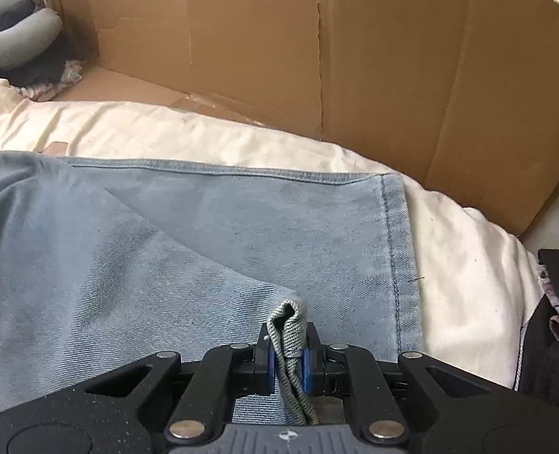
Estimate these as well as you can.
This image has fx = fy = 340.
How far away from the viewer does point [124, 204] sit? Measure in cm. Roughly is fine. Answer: The camera is 25cm from point [124, 204].
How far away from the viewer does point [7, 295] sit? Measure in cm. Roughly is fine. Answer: The camera is 18cm from point [7, 295].
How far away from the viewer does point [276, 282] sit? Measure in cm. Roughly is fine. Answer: The camera is 21cm from point [276, 282].
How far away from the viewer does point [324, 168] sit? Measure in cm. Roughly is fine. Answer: The camera is 29cm from point [324, 168].
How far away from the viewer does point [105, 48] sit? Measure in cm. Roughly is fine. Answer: The camera is 51cm from point [105, 48].
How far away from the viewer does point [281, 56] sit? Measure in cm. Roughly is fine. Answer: The camera is 31cm from point [281, 56].
